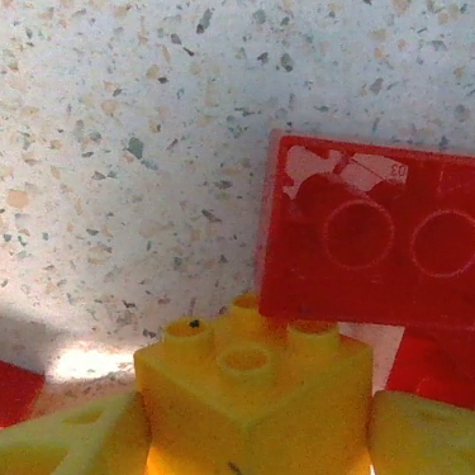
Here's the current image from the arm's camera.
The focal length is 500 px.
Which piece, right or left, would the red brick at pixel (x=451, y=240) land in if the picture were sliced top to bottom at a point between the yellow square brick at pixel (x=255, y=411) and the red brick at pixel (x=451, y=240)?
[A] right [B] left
A
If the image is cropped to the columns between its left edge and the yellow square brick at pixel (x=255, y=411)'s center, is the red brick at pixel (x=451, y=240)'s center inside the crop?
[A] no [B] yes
A
